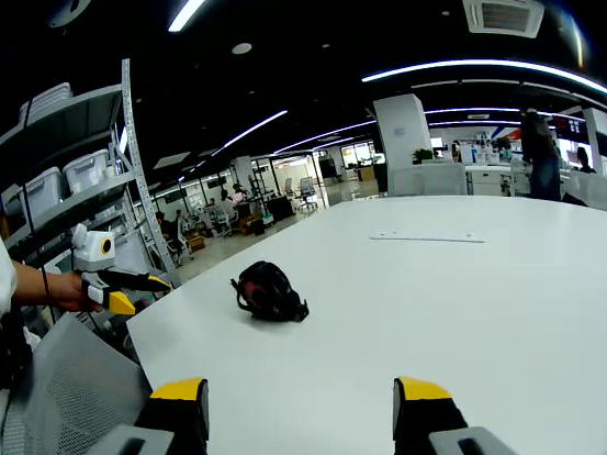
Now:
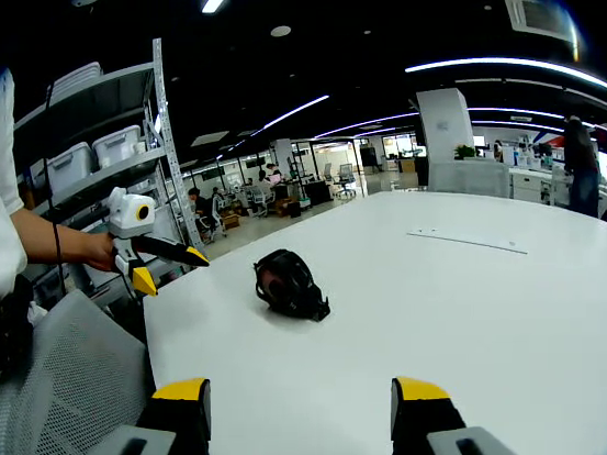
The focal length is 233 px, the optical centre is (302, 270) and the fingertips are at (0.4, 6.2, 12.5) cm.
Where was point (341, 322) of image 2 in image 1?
[322, 323]
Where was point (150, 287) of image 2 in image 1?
[131, 308]
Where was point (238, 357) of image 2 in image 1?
[232, 361]
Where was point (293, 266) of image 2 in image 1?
[273, 274]
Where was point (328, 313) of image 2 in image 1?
[308, 314]
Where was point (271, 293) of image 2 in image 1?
[254, 302]
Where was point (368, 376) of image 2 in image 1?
[356, 375]
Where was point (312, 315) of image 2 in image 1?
[294, 316]
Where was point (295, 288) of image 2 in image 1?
[277, 294]
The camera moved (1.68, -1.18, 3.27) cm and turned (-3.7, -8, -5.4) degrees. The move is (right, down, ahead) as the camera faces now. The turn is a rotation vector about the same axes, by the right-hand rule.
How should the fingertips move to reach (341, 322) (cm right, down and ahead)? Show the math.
Match in image 1: (322, 323)
Lens distortion: too large to triangulate
Estimated depth ≈ 28.4 cm
Right of the camera ≈ 4.9 cm
Down from the camera ≈ 6.5 cm
From the fingertips = (right, down, depth) − fingertips = (4.9, 6.5, 28.4) − (0.4, 6.2, 12.5) = (4.5, 0.3, 15.9) cm
Would closing now pinch that exact spot? no
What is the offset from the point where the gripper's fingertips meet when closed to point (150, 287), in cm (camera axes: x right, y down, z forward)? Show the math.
Match in image 1: (131, 308)
Lens distortion: too large to triangulate
Estimated depth ≈ 25.9 cm
Right of the camera ≈ -20.0 cm
Down from the camera ≈ 2.2 cm
From the fingertips = (right, down, depth) − fingertips = (-20.0, 2.2, 25.9) − (0.4, 6.2, 12.5) = (-20.4, -4.0, 13.4) cm
Would closing now pinch that exact spot? no
